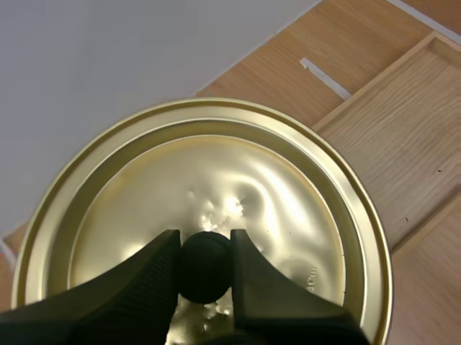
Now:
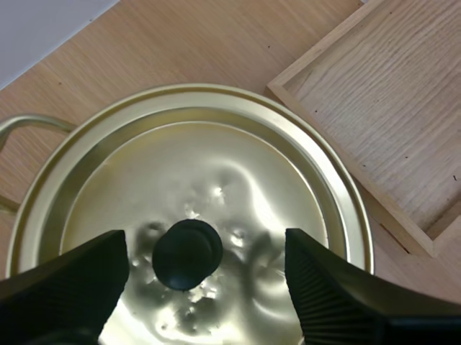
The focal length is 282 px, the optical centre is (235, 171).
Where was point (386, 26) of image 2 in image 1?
[358, 116]
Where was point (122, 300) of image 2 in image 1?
hidden
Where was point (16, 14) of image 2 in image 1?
[126, 112]
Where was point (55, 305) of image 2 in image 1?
on the gripper
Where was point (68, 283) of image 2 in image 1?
on the gripper
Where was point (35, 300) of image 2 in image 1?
on the gripper
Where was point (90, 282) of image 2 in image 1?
on the gripper
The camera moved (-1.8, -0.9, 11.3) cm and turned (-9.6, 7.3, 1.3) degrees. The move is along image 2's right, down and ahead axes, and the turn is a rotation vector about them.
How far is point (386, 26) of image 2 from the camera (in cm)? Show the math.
Same point in image 1: (358, 116)
Lens distortion: small
With the camera's turn undone = (358, 116) rotated by (9.6, -7.3, -1.3) degrees = (320, 66)
Shift in x = 320 - 386 = -66 px
Pixels from centre = 320 - 235 = 85 px
Depth = (focal length × move right - pixels from centre × move ahead) / shift = (282 × (-1.8) - 85 × 11.3) / (-66) = (-507.6 - 960.5) / (-66) = -1468.1 / (-66) = 22.2 cm
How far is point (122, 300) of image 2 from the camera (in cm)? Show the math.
Same point in image 1: hidden, so can't triangulate
Estimated depth ≈ 13.0 cm
